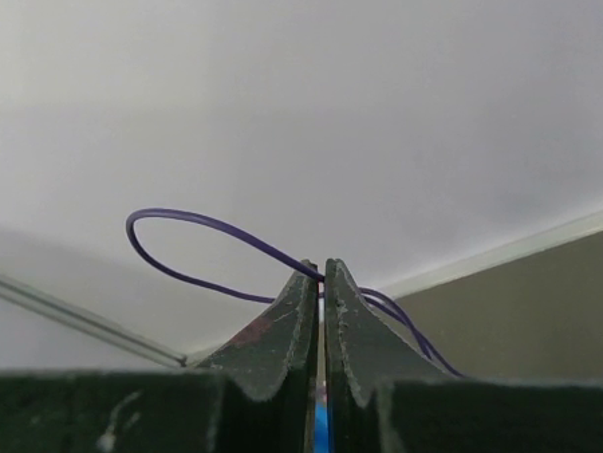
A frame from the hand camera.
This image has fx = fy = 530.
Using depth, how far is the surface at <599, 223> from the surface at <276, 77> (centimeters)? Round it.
Around 41 centimeters.

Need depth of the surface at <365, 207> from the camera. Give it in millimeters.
Around 680 millimeters.

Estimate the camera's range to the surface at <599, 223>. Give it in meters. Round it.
Around 0.60 meters.

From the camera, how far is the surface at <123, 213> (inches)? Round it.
Around 30 inches.

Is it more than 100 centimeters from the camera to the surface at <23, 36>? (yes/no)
No.

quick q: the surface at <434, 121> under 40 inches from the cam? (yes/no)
Yes.

